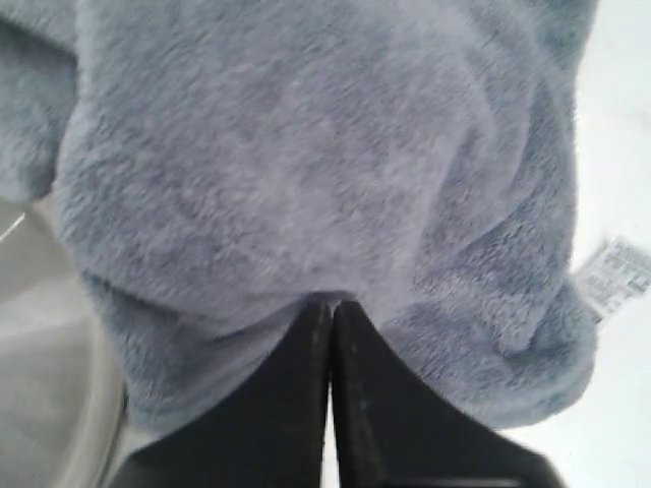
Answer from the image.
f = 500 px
can u tell if the fluffy towel located at (260, 155) is left or right of gripper

left

By how much should the gripper move forward to bring its tips level with the fluffy towel located at (260, 155), in millimetres? A rough figure will do. Number only.

46

